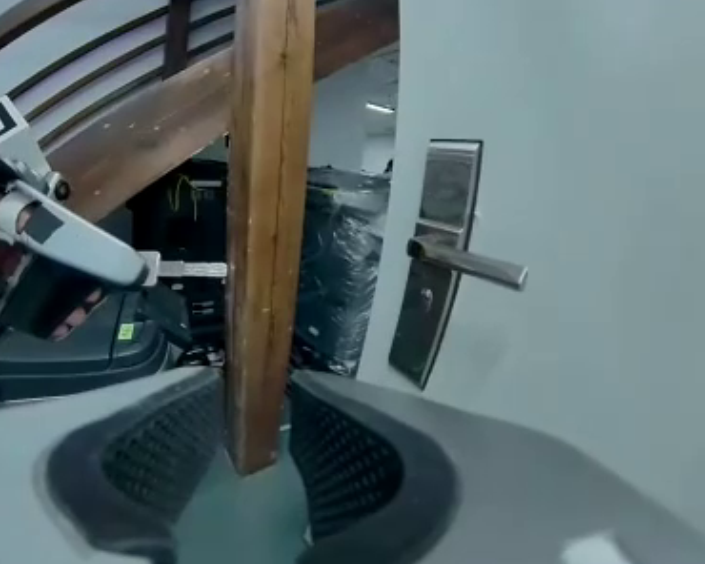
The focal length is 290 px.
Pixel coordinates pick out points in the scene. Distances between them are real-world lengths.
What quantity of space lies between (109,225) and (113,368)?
0.857m

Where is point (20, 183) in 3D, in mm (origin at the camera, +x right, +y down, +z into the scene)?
(-195, -52, 90)

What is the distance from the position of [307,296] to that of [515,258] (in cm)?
100.3

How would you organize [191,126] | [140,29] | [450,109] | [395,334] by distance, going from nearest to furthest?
[450,109] < [395,334] < [191,126] < [140,29]

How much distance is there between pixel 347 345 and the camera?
1248 millimetres

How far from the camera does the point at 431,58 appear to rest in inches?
12.43

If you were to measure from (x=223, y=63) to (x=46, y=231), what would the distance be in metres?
0.671

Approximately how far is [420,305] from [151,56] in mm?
2046

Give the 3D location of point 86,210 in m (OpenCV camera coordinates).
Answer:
(-0.567, -0.139, 0.434)

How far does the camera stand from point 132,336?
1.720ft

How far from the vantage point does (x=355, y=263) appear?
1.117 m

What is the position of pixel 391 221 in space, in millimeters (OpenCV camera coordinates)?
(58, -85, 426)

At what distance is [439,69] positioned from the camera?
31.4 cm

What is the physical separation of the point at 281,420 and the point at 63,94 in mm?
2035

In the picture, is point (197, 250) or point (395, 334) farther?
point (197, 250)

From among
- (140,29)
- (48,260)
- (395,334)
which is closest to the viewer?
(48,260)

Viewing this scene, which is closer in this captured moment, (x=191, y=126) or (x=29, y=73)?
(x=191, y=126)

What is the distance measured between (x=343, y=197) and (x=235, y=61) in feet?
1.935

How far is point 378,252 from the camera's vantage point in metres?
1.122

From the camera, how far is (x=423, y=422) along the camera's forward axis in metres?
0.083

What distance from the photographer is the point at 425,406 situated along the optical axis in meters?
0.092

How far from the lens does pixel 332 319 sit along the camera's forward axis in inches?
48.14

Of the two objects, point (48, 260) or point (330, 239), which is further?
point (330, 239)
